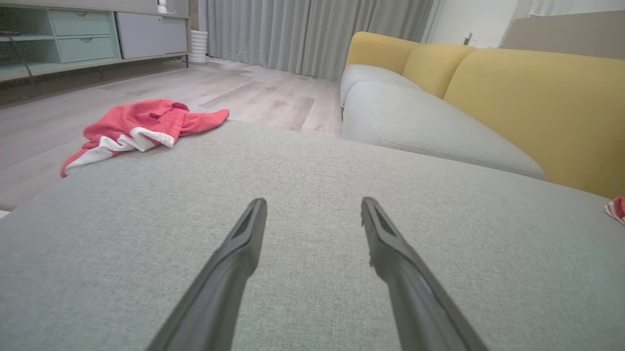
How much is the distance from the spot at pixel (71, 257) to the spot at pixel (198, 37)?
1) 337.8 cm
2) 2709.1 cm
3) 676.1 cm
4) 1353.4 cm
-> 1) 337.8 cm
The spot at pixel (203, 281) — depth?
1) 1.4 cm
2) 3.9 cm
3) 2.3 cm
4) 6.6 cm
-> 4) 6.6 cm
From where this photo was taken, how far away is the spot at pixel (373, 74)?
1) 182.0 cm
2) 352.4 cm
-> 1) 182.0 cm
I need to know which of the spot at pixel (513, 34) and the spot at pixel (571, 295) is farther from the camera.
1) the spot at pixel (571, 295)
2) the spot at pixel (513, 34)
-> 2) the spot at pixel (513, 34)
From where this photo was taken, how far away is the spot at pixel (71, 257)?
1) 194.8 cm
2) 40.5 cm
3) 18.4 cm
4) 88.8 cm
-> 3) 18.4 cm
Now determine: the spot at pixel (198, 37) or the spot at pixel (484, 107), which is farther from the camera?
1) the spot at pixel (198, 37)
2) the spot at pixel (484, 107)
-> 1) the spot at pixel (198, 37)
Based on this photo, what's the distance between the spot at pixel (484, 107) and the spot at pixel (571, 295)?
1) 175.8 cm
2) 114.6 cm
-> 2) 114.6 cm
